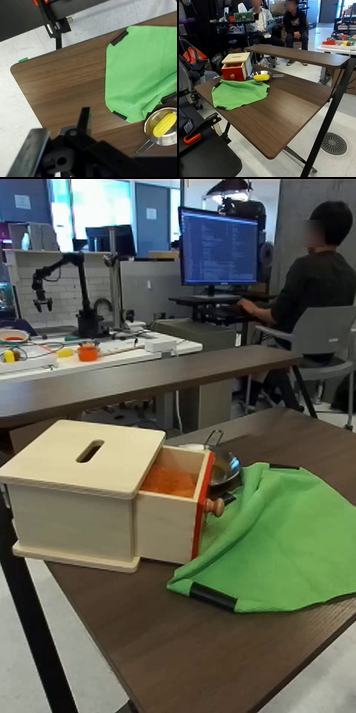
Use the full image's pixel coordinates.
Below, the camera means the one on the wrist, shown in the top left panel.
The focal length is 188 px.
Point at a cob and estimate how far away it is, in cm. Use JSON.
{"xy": [165, 125], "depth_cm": 56.2}
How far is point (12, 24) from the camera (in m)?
0.43
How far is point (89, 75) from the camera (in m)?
0.52
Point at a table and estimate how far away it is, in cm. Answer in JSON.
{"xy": [62, 85], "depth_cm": 52.8}
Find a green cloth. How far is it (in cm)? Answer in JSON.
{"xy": [146, 64], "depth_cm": 50.7}
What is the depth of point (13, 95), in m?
1.28
